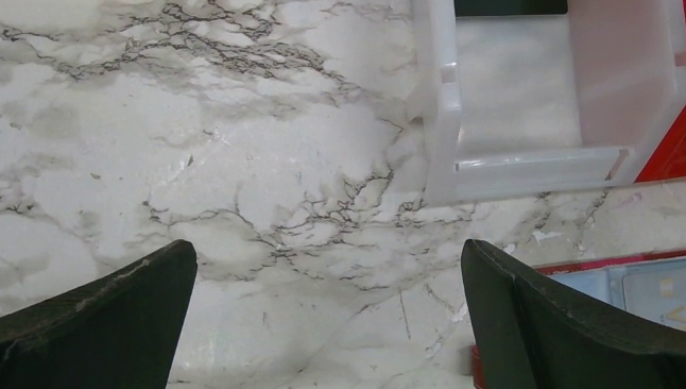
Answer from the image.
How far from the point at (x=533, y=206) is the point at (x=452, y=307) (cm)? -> 8.0
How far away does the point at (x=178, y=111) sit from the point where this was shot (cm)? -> 27.4
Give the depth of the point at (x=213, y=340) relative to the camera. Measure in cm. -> 27.2
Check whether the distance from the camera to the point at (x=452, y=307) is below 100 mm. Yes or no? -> no
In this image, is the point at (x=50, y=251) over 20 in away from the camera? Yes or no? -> no
